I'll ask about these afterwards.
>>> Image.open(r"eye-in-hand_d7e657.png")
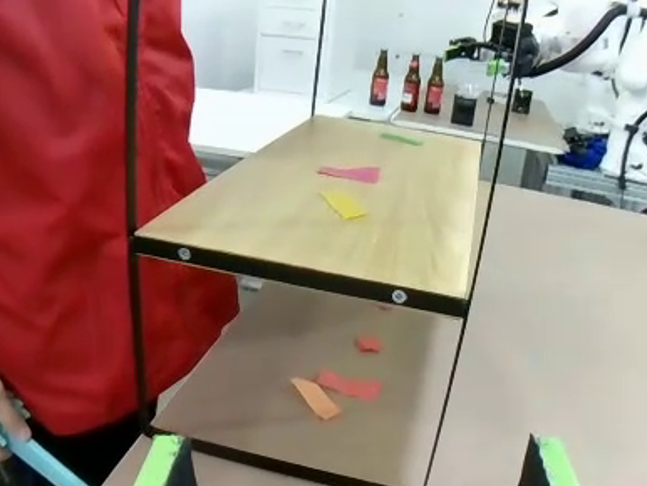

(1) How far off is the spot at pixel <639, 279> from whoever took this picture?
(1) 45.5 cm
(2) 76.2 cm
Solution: (2)
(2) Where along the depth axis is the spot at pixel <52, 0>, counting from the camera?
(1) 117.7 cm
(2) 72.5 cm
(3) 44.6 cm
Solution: (3)
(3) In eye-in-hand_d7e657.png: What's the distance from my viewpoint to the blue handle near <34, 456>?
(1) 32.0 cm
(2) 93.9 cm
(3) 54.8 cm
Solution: (3)
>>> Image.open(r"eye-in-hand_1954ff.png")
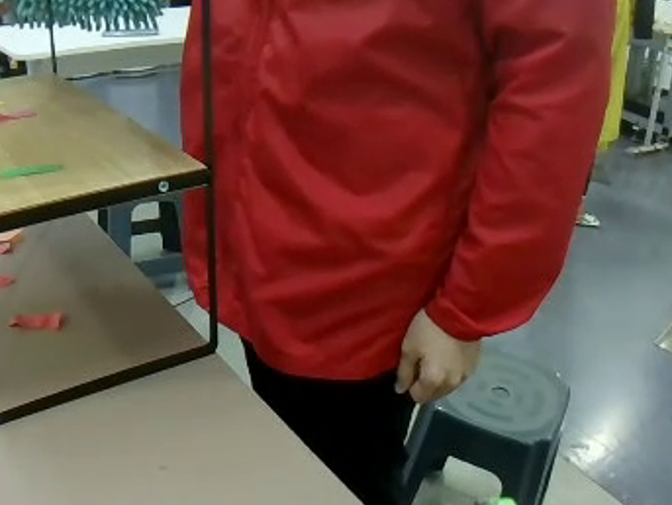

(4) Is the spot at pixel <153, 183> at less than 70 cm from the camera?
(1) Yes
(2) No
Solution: (1)
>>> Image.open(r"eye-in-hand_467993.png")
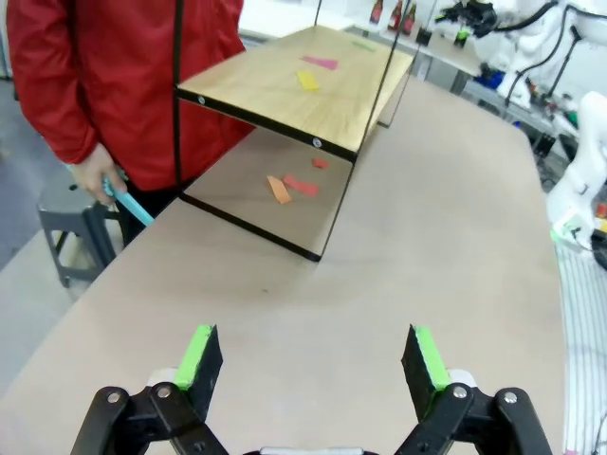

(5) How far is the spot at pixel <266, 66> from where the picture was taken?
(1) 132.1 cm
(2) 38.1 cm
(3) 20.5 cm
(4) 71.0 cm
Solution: (2)
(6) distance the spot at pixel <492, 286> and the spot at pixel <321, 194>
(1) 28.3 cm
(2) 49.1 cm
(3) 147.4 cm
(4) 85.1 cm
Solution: (1)
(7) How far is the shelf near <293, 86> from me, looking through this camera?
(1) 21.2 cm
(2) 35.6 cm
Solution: (2)
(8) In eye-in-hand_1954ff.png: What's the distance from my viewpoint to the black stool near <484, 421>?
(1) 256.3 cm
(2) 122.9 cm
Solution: (2)
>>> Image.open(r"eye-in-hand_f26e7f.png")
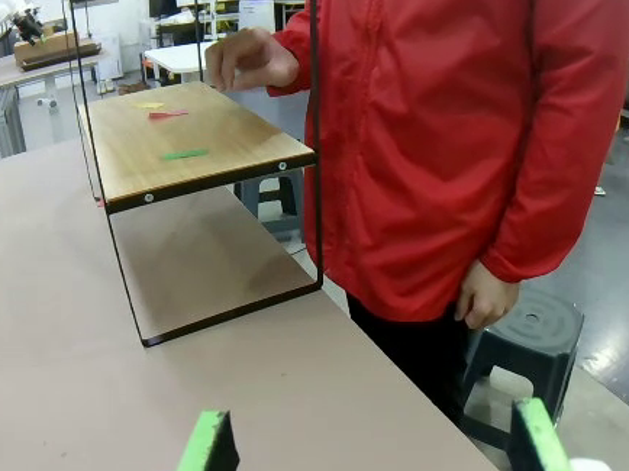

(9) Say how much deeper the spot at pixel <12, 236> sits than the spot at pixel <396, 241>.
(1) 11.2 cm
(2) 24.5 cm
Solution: (1)
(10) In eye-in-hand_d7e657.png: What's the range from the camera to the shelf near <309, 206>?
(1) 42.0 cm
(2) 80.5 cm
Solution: (1)
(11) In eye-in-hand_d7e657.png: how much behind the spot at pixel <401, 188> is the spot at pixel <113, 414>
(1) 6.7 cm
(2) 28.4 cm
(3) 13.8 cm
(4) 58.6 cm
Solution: (3)
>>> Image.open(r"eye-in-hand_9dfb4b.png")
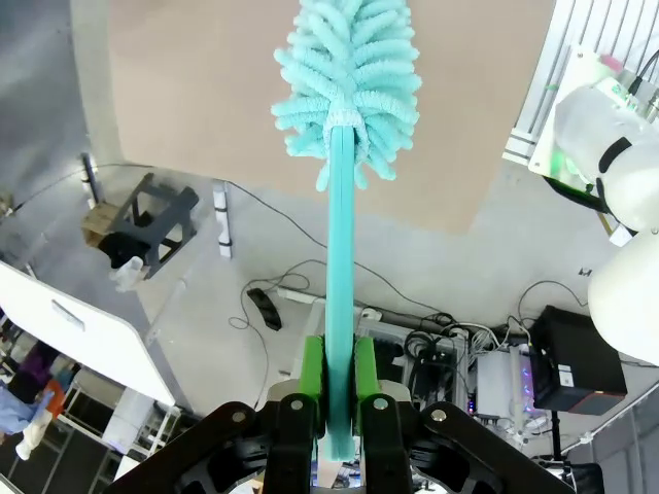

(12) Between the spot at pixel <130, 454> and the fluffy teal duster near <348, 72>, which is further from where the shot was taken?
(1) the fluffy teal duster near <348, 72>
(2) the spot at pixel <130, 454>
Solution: (2)
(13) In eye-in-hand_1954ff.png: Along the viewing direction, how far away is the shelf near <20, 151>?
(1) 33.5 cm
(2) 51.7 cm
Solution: (2)
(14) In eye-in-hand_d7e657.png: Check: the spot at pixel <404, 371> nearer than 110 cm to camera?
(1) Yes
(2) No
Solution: (1)
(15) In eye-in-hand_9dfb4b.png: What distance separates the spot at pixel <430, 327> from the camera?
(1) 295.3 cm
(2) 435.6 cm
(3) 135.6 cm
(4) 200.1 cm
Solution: (4)
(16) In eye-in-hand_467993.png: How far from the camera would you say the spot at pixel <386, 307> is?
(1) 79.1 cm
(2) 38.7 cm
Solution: (2)
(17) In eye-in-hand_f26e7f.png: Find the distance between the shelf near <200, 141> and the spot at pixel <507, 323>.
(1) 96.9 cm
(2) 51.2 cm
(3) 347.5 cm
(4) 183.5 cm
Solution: (1)
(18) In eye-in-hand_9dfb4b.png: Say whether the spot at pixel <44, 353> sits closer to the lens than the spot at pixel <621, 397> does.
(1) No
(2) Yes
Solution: (1)
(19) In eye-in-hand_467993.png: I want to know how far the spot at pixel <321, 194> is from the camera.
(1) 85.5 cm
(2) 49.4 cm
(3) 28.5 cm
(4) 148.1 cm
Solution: (2)
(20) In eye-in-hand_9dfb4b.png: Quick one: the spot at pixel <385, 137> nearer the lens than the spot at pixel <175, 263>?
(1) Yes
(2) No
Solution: (1)
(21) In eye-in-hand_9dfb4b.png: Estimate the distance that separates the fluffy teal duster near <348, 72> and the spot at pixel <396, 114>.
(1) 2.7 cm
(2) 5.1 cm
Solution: (1)
